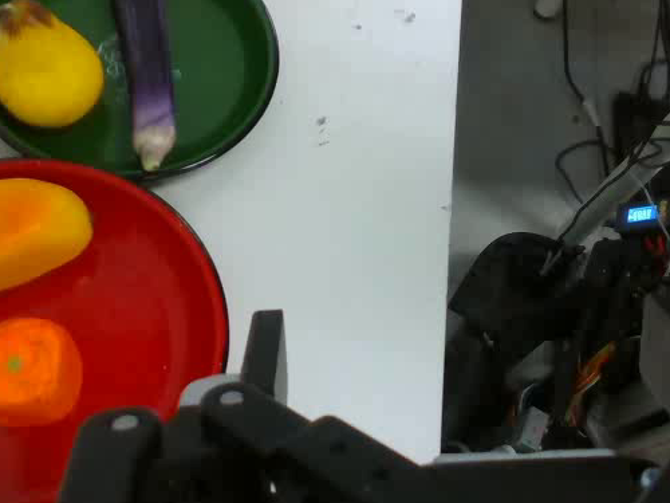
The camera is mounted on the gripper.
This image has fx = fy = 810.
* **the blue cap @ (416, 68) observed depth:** not in this picture
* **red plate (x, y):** (157, 315)
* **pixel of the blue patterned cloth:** can't see any blue patterned cloth
